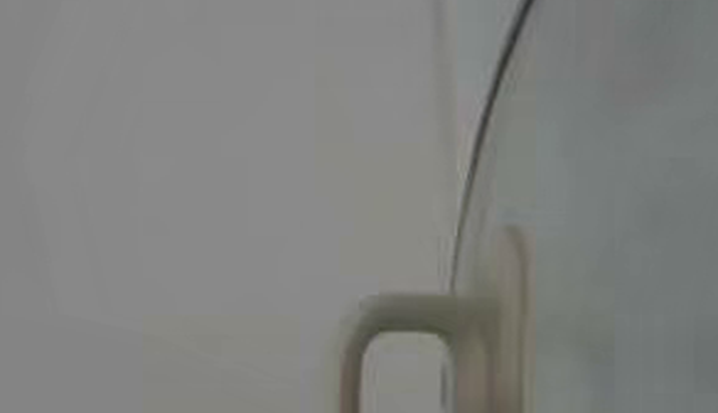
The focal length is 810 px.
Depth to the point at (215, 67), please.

Approximately 54.2 cm

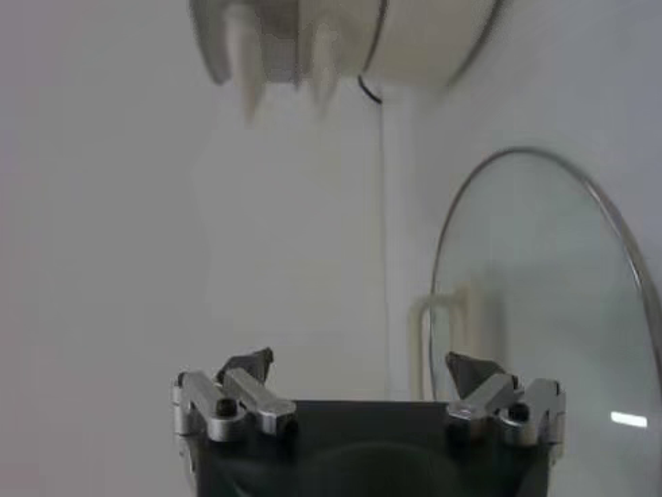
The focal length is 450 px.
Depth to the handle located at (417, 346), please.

Approximately 50.7 cm

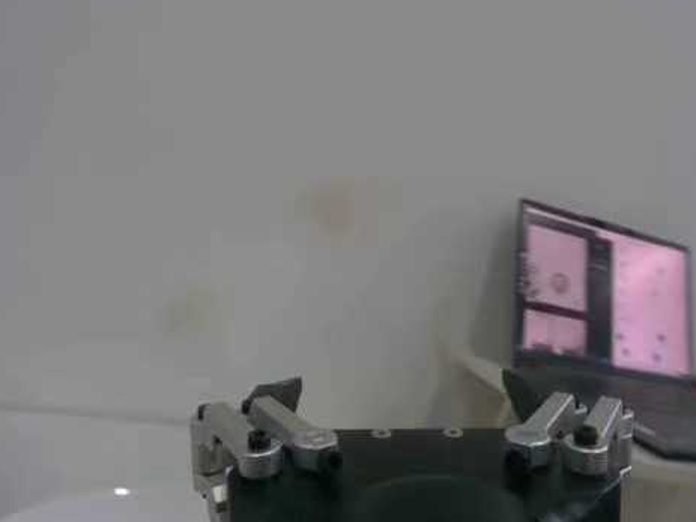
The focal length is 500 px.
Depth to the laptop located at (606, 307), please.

Approximately 75.0 cm

